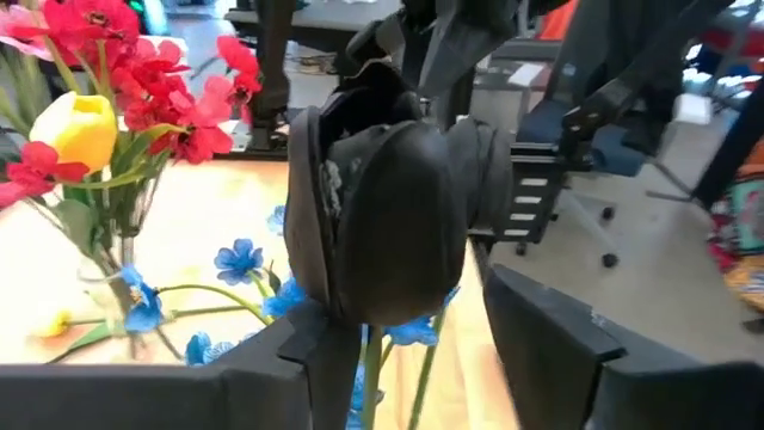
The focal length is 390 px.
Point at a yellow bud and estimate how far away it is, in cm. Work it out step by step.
Pixel: (75, 126)
Endpoints: (64, 162), (87, 96)
Size in the image = √((87 - 64)² + (162 - 96)²) = 70 px
Actual size ≈ 3.5 cm
Depth = focal length · actual size / size in the image = 390 · 3.5 / 70 = 19.5 cm
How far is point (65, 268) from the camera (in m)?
0.51
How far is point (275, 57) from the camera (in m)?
0.62
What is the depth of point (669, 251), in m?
1.88
